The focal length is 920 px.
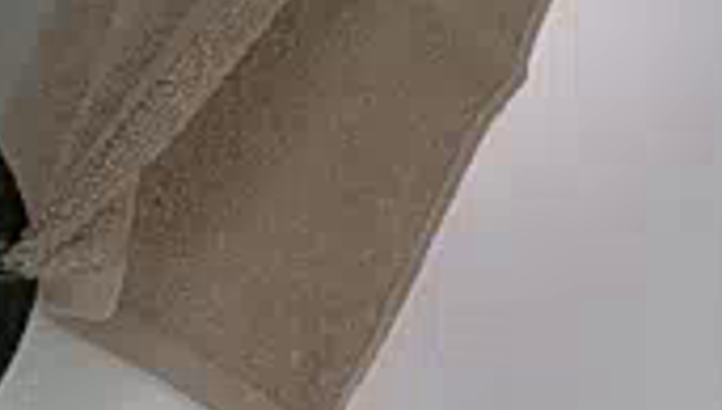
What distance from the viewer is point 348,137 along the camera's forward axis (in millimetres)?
382

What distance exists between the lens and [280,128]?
1.197ft

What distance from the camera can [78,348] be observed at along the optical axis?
317 millimetres

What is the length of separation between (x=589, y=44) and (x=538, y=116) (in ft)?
0.171

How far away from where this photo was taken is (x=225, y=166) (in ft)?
1.149

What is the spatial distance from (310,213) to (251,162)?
33 millimetres

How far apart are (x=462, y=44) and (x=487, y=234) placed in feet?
0.288

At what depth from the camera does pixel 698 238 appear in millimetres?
523

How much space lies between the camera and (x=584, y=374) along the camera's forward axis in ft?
1.537

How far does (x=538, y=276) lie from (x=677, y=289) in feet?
0.361

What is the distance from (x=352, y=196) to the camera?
382 mm

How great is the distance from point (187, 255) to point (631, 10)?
0.926 feet

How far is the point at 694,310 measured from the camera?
521 millimetres

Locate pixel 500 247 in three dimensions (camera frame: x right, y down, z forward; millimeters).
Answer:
(65, 21, 436)

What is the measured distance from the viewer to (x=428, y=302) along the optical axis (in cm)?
41.0

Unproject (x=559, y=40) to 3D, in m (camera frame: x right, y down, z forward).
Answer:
(0.097, -0.080, 0.460)

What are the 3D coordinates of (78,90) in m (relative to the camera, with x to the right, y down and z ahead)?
(-0.096, -0.038, 0.311)
